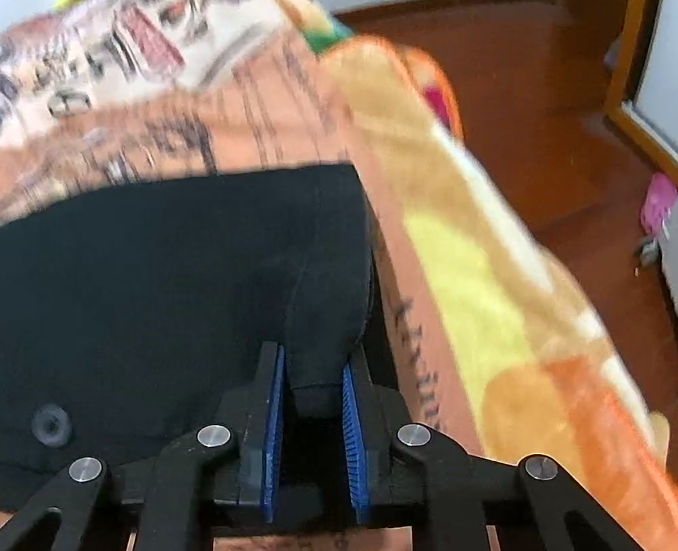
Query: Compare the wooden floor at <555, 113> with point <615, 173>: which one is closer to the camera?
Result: point <615, 173>
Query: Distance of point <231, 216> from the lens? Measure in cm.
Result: 21.1 cm
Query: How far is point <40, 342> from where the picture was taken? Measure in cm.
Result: 17.1 cm
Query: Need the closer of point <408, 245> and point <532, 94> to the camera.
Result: point <408, 245>
